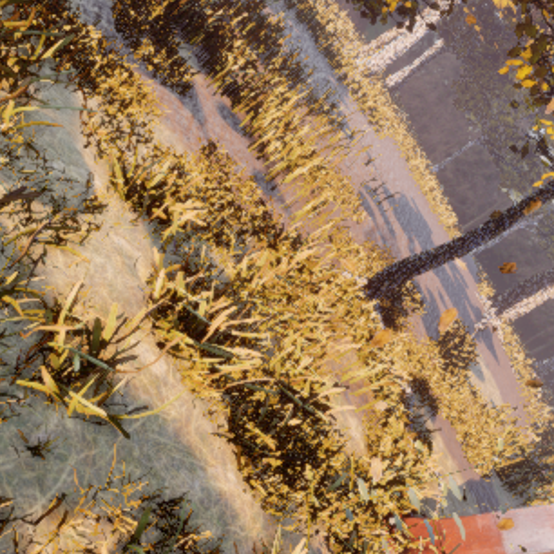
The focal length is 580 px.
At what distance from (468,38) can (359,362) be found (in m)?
49.7

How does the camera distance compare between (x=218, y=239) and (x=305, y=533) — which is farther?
(x=218, y=239)

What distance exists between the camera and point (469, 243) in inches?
697

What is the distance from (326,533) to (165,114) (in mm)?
9355

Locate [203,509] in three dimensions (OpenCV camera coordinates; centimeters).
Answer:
(-90, 289, 702)

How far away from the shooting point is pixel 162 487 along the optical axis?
257 inches

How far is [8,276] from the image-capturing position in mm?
6603

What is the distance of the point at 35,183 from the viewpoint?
26.1 ft

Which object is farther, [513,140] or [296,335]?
[513,140]

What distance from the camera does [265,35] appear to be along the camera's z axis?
25.1 m

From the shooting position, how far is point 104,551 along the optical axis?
16.8 ft

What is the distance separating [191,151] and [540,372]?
166 feet

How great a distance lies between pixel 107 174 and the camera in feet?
32.4

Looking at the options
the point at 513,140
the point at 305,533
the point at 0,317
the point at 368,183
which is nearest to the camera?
the point at 0,317

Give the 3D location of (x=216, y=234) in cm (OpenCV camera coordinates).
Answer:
(-120, -83, 1189)

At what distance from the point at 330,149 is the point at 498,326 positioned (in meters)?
24.9

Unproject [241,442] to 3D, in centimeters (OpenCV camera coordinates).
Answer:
(-51, 245, 838)

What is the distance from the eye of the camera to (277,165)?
17093 mm

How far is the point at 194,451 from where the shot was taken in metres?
7.48

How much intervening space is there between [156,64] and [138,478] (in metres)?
10.8

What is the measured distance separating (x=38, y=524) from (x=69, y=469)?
0.71 meters

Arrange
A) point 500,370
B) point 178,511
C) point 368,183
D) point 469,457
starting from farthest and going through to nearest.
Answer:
point 500,370
point 368,183
point 469,457
point 178,511
